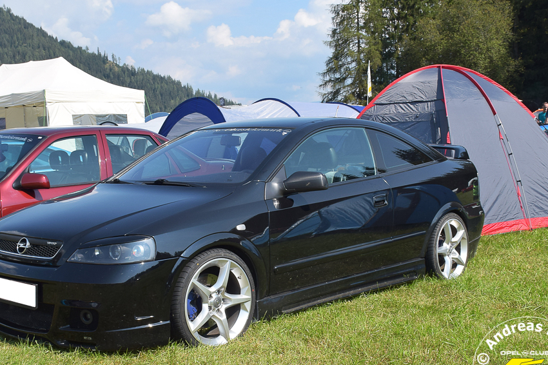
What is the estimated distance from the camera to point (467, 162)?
5442 mm

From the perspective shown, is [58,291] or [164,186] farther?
[164,186]

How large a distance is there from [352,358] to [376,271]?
48.9 inches

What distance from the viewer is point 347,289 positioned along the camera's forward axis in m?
4.15

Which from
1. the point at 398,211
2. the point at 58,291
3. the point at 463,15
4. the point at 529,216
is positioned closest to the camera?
the point at 58,291

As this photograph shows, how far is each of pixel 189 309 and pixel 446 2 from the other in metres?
58.2

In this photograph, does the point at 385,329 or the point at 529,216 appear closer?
the point at 385,329

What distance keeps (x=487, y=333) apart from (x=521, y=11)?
182 feet

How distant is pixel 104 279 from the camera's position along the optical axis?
2.99m

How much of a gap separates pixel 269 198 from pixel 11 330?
5.83 feet

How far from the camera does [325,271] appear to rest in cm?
394

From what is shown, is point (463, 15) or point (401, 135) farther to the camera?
point (463, 15)

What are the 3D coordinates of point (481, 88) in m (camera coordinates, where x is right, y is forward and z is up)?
(2.59, 7.30, 1.18)

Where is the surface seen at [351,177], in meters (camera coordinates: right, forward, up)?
(0.58, 4.27, 0.04)

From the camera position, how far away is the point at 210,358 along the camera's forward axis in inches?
123

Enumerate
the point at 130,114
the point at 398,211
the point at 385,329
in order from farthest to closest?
the point at 130,114, the point at 398,211, the point at 385,329

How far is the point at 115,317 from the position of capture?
303cm

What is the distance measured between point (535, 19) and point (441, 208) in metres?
53.3

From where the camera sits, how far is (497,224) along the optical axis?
6.88m

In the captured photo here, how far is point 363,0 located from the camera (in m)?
50.0

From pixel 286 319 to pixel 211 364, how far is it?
35.7 inches

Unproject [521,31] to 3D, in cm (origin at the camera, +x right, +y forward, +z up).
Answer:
(2144, 5083, 1307)

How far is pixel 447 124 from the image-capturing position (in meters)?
7.14
